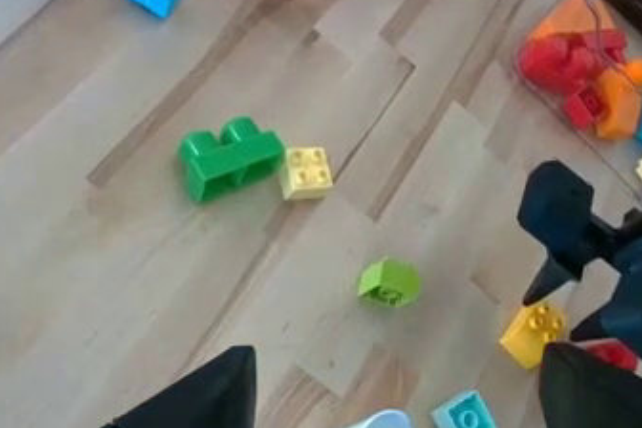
The three-part move needed to put the fingertips on the teal die at (x=463, y=417) is 7.0 cm right, 19.5 cm down and 27.2 cm forward.
In the photo, the yellow brick at (x=306, y=178) is found to the left of the gripper.
The fingertips would draw even with the yellow brick at (x=306, y=178) after a forward move of 33.0 cm.
